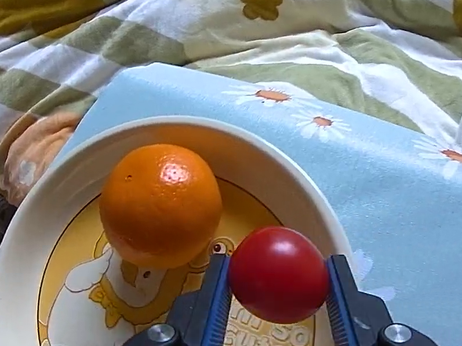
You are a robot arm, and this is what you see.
Hit the mandarin at pixel (159, 198) sideways toward the nearest side edge of the frame. Which way is that, left or right?
left
If a line-scan sensor read this frame column by column starting from the right edge, which would it capture first, the red fruit at pixel (279, 274) or the mandarin at pixel (159, 198)?
the red fruit
Would the mandarin at pixel (159, 198) slide through a gap that the red fruit at pixel (279, 274) only barely fits through?
no
